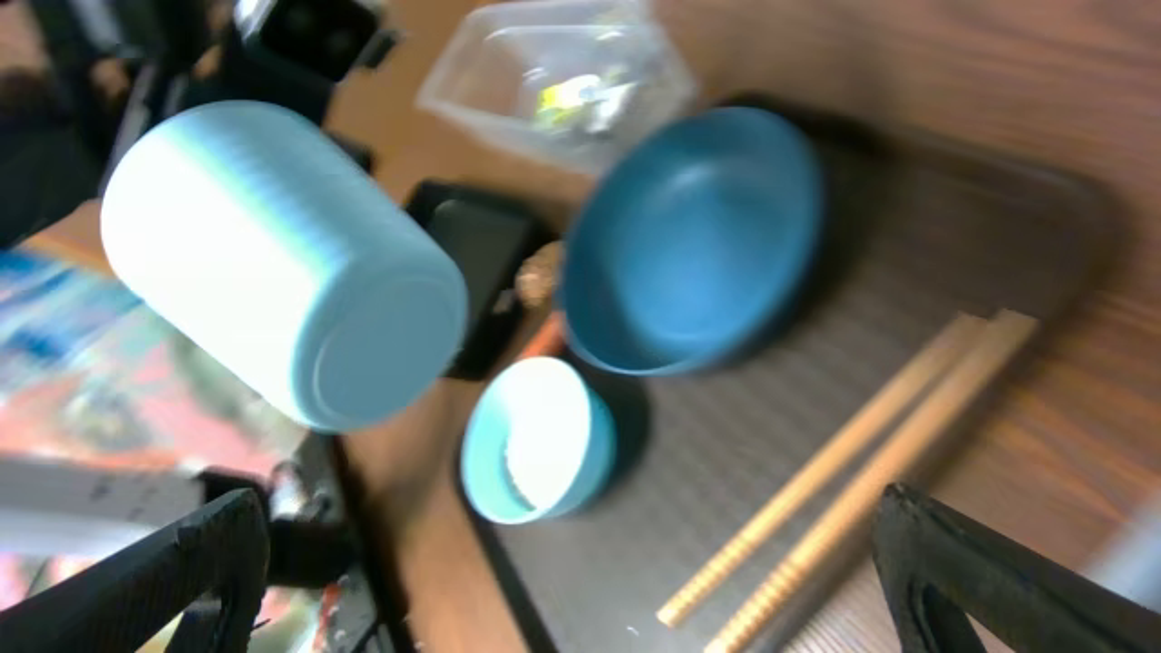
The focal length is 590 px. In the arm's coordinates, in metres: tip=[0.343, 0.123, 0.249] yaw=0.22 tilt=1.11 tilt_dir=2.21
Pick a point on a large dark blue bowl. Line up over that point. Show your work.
Large dark blue bowl: pixel (699, 225)
Going straight down, the gripper lands at: (939, 622)
Error right in the image: about -0.088 m
Error up in the image: about 0.272 m
Image right, in the arm's axes = (cos(yaw), sin(yaw)) = (cos(0.22), sin(0.22)) = (0.976, 0.218)
Image up, in the arm's axes = (-sin(yaw), cos(yaw)) = (-0.218, 0.976)
Move = error right * image right + error up * image up = -0.088 * (0.976, 0.218) + 0.272 * (-0.218, 0.976) = (-0.145, 0.246) m
Goal = tip + move = (0.343, 0.123) + (-0.145, 0.246) = (0.198, 0.369) m
Length of the move = sqrt((-0.145)^2 + 0.246^2) = 0.286 m
Already lined up (within 0.02 m)? 0.286 >= 0.02, so no
